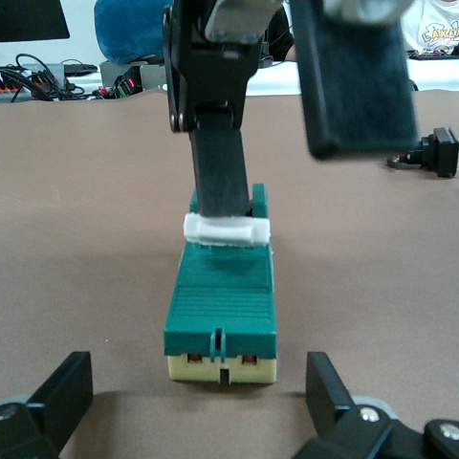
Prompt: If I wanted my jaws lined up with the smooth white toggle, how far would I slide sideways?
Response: 1.3 cm right

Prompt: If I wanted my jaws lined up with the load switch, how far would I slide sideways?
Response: 1.1 cm right

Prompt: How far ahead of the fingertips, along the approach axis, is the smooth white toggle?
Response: 1.5 cm

